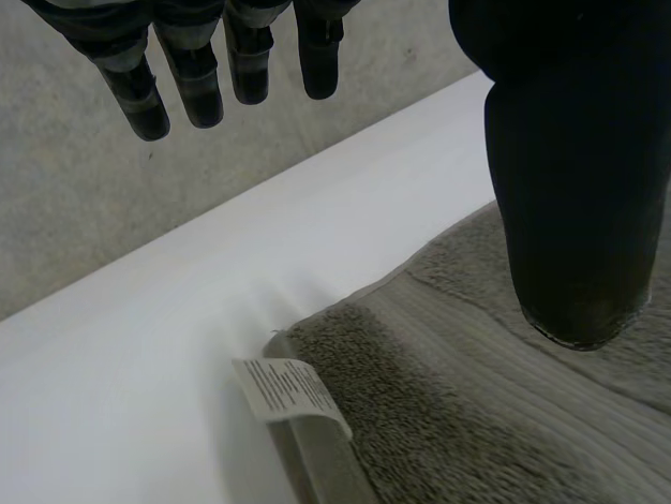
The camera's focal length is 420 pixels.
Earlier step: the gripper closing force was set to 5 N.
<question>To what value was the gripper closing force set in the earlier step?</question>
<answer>The gripper closing force was set to 5 N.</answer>
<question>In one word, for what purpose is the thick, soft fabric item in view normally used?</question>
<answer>Drying</answer>
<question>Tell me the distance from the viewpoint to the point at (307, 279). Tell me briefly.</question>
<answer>Its depth is about 32.6cm.</answer>
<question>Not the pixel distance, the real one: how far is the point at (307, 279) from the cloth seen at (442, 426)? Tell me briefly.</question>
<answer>It comes to 17.0cm.</answer>
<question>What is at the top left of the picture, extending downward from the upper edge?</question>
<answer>Black robotic fingers</answer>
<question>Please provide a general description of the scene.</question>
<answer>A black robotic hand is positioned above a white surface, on which a grey-brown textile with a printed tag lies. A mottled grey floor is visible beyond the edge of the white surface.</answer>
